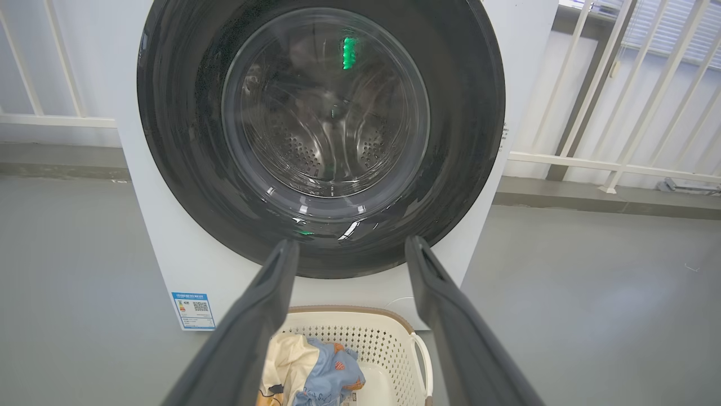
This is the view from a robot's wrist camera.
Q: Along the viewing direction, how far away is point (x=405, y=74)?
(A) 23 inches (B) 15 inches (C) 35 inches
A: B
Q: Tell me: the basket at (x=360, y=332) or the door at (x=467, y=113), which is nearer the camera?
(A) the basket (B) the door
A: B
Q: What is the distance between the camera and point (x=371, y=66)?
(A) 15 inches (B) 31 inches (C) 11 inches (D) 22 inches
A: A
